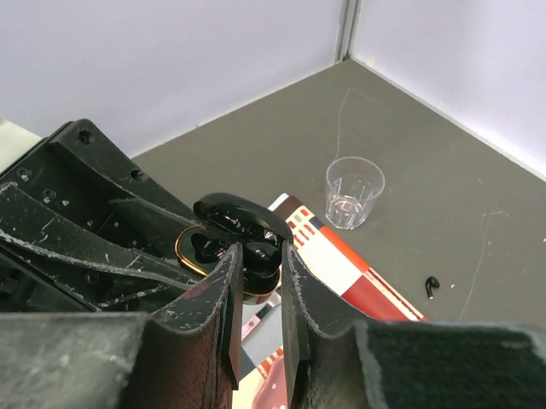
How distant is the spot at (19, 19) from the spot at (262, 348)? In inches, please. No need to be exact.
22 inches

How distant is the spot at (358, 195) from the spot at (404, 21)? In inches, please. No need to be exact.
17 inches

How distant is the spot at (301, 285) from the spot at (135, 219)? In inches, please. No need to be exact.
5 inches

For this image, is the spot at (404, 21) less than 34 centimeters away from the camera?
No

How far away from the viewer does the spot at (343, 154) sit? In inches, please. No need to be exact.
25 inches

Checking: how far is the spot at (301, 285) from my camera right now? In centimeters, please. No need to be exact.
10 centimeters

